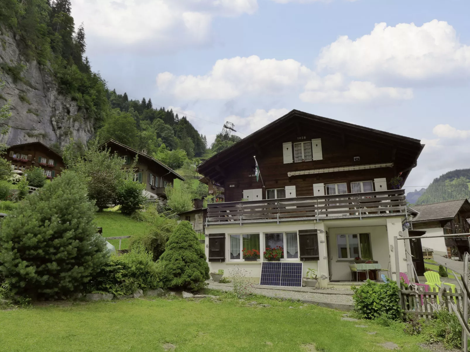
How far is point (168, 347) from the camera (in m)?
6.89
